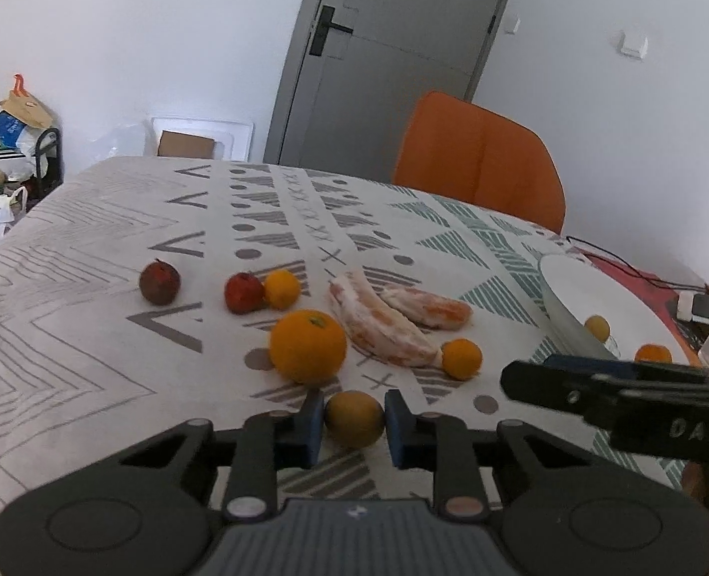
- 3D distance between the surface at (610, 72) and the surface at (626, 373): 121.8 cm.
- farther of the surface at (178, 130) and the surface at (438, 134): The surface at (178, 130).
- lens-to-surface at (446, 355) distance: 21.0 cm.
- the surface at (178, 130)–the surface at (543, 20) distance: 158.7 cm.
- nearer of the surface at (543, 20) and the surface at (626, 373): The surface at (626, 373).
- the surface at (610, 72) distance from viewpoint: 83.0 cm.
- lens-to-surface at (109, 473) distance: 5.8 cm.
